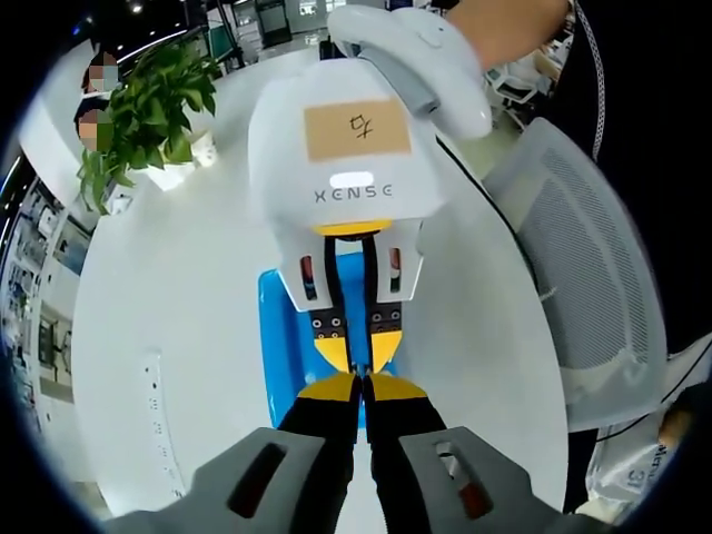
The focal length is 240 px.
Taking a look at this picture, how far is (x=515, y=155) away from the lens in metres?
0.281

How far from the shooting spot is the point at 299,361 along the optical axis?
0.245 m

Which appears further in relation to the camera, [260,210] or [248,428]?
[248,428]

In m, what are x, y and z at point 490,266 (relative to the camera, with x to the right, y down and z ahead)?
(0.172, -0.002, 0.280)

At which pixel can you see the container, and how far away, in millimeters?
[279,323], 251 millimeters

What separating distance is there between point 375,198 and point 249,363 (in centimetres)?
27.2

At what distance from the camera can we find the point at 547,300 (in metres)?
0.267

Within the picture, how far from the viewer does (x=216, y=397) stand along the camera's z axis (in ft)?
0.741

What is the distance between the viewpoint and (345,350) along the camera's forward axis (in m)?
0.151

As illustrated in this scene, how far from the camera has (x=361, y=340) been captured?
251mm

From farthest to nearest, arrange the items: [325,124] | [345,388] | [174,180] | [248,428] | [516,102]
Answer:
[516,102] > [174,180] > [248,428] > [345,388] > [325,124]

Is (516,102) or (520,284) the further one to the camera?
(516,102)

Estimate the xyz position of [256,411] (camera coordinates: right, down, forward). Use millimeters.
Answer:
(-123, 169, 221)

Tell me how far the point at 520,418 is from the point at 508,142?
2.061 meters

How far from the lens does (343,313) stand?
0.474 ft

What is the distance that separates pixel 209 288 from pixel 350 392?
0.977 ft

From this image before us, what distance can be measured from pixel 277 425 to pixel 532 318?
321 millimetres

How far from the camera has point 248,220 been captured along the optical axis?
33.8 cm
